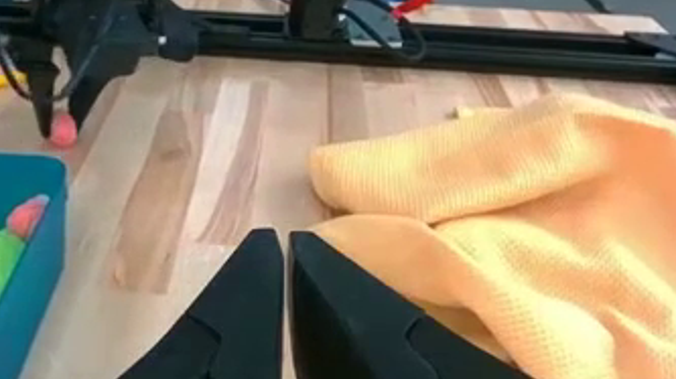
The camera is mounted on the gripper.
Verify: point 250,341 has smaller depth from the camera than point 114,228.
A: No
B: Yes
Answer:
B
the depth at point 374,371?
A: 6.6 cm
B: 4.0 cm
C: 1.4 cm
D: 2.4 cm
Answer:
A
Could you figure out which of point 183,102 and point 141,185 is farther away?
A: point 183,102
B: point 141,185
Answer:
A
